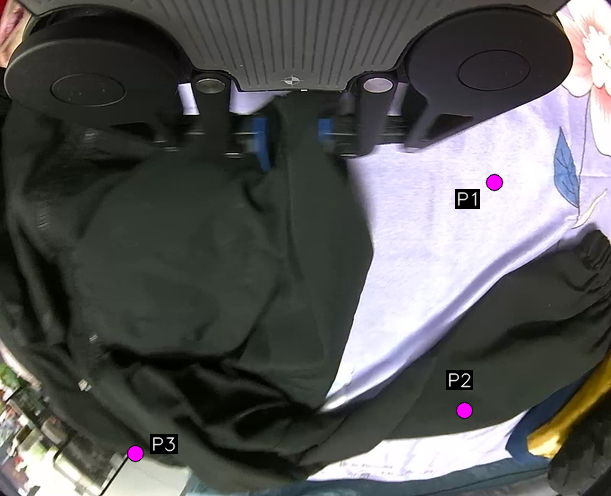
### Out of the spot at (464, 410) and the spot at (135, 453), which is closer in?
the spot at (464, 410)

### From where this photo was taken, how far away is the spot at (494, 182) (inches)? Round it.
about 6in

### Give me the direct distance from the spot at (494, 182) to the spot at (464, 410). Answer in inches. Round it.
about 8in

